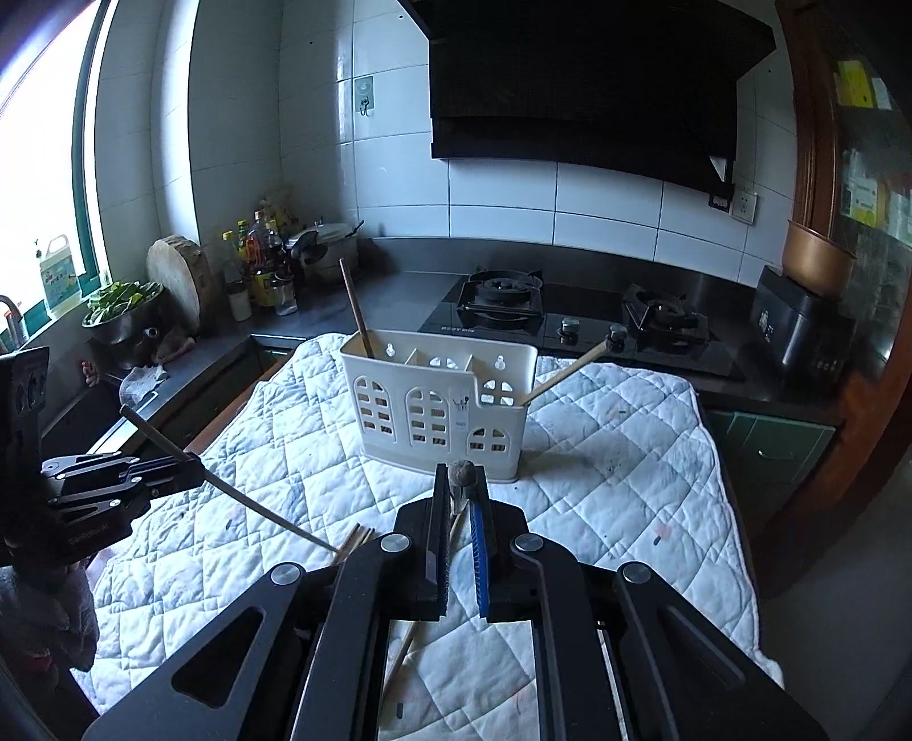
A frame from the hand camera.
Which is nearest the camera out of the white utensil holder and the gas stove?
A: the gas stove B: the white utensil holder
B
For this image, determine the depth of the chopstick.
A: 11 centimetres B: 24 centimetres C: 5 centimetres
A
Work out how far the quilted cloth is from the camera's viewpoint.
A: 99 centimetres B: 39 centimetres C: 63 centimetres D: 25 centimetres
B
Edge to edge, how wide is the white utensil holder?
A: 58 centimetres B: 33 centimetres C: 19 centimetres
C
